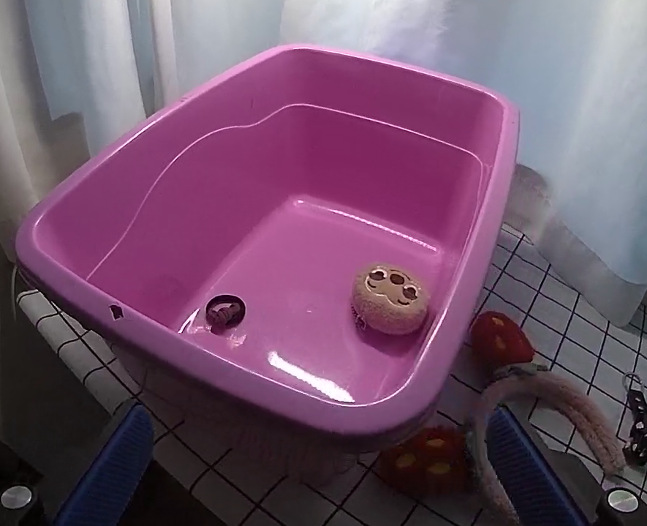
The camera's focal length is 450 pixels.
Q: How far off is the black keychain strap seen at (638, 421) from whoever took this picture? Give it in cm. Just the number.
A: 32.8
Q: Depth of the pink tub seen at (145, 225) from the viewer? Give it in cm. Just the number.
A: 33.0
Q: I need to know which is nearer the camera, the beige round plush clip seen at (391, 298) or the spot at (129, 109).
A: beige round plush clip seen at (391, 298)
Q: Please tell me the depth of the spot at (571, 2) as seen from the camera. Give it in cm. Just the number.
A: 33.9
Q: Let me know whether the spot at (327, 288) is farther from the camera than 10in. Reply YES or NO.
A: YES
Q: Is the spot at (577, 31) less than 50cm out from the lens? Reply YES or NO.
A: YES
